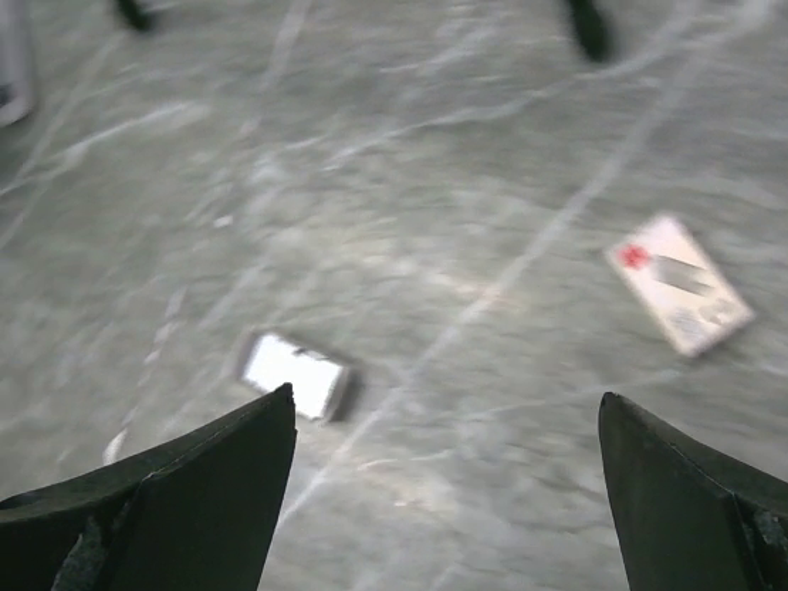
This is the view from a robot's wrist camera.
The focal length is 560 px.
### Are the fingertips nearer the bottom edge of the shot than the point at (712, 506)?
No.

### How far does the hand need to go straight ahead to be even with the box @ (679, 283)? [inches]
3.2 in.

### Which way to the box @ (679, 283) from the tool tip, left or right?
Right.

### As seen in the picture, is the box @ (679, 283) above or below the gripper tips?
Above.

